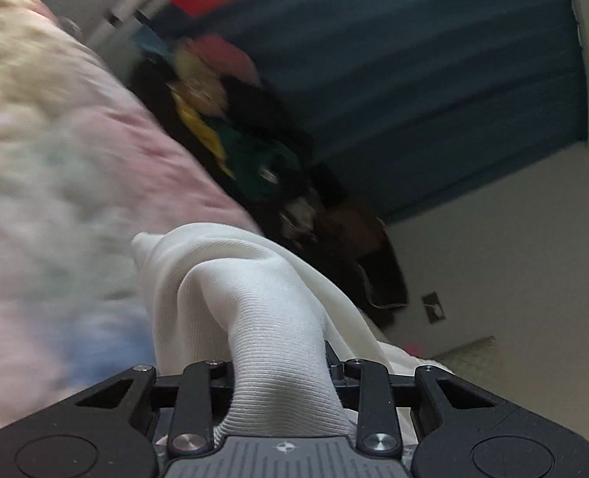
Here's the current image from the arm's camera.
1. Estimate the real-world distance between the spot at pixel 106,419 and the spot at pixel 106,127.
16.4 inches
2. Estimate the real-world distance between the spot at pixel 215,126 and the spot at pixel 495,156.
61.6 inches
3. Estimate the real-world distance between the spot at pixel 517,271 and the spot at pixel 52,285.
69.6 inches
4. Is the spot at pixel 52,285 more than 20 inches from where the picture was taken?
no
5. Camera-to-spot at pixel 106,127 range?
14.3 inches
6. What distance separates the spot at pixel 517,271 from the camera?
53.5 inches
